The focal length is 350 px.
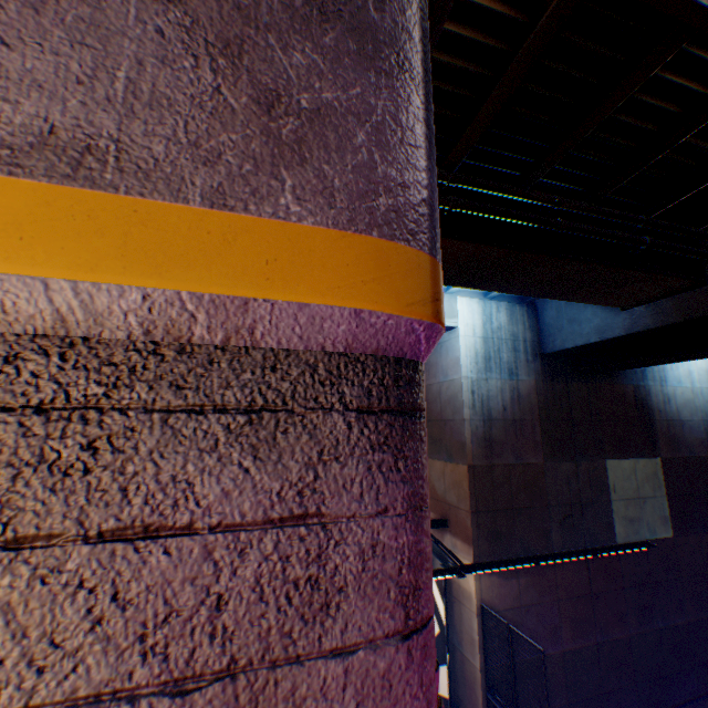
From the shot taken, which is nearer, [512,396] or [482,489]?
[482,489]

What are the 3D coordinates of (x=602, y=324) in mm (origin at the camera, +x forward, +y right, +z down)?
(11500, 8068, -952)

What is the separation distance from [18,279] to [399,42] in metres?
1.93

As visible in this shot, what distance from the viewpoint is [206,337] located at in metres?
1.24

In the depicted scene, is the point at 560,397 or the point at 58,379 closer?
the point at 58,379

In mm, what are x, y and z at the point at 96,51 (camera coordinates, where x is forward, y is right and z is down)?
(1259, -915, -1076)

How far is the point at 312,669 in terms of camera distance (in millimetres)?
1148

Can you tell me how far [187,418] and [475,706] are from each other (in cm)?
1506

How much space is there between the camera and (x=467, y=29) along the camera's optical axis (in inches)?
190

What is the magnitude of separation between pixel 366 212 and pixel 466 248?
631 cm

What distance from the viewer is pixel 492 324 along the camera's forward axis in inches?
528

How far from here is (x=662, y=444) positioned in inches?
584

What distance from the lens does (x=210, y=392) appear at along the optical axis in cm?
121

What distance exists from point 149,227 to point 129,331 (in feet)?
1.18

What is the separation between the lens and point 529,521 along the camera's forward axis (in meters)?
12.3

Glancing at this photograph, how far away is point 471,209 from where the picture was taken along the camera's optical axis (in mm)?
6703

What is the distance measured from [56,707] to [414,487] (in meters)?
1.22

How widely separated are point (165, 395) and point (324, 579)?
0.82m

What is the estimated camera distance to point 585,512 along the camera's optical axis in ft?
42.8

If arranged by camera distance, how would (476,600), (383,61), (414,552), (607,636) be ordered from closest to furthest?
1. (414,552)
2. (383,61)
3. (476,600)
4. (607,636)

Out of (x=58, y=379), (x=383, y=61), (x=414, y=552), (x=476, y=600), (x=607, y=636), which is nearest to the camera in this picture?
(x=58, y=379)

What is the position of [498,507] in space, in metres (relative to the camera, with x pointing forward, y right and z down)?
(12.05, 4.91, 5.21)

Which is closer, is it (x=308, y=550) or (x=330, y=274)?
(x=308, y=550)
